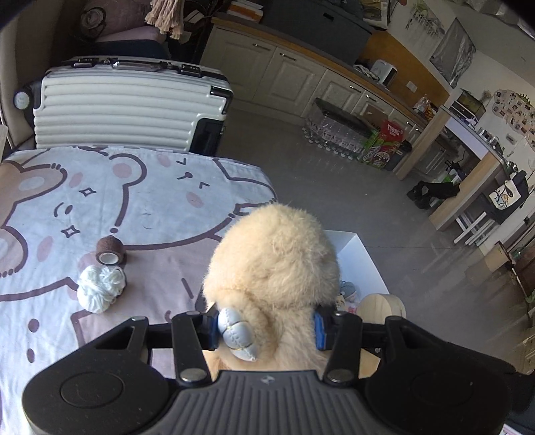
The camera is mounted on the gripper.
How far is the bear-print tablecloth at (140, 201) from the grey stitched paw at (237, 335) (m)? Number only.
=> 0.415
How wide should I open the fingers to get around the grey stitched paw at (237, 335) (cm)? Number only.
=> 1.4
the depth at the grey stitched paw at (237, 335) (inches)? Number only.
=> 4.0
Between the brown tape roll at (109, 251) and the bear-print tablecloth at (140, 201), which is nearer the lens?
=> brown tape roll
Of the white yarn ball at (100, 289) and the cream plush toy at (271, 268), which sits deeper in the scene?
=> white yarn ball
